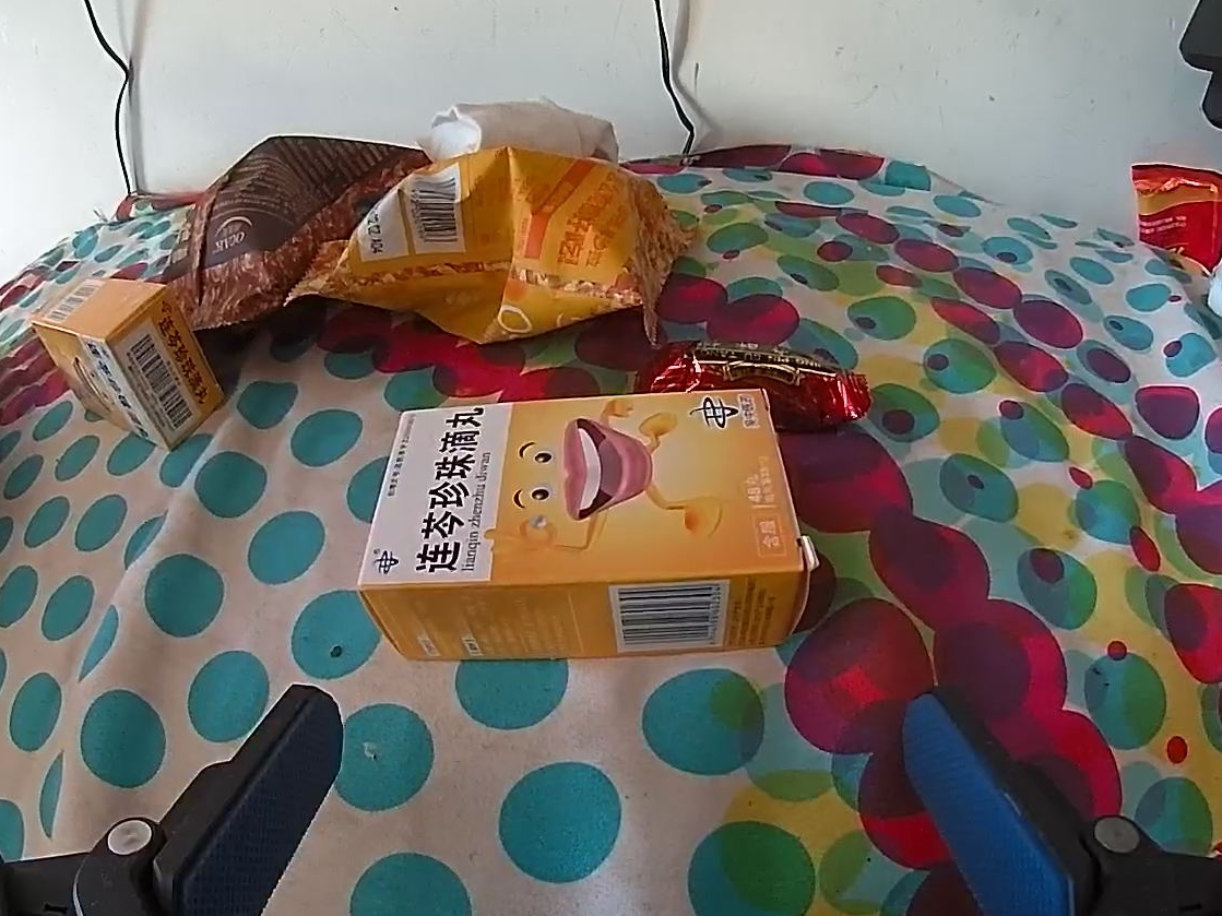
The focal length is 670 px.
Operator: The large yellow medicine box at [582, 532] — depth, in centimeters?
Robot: ~12.4 cm
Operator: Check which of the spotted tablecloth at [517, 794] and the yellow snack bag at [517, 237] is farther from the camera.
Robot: the yellow snack bag
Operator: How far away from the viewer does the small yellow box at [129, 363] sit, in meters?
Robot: ~0.170 m
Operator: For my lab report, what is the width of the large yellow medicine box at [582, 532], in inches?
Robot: ~2.2 in
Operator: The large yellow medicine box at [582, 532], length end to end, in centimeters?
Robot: ~8.3 cm
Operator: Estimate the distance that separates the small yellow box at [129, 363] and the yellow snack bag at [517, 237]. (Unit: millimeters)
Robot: ~134 mm
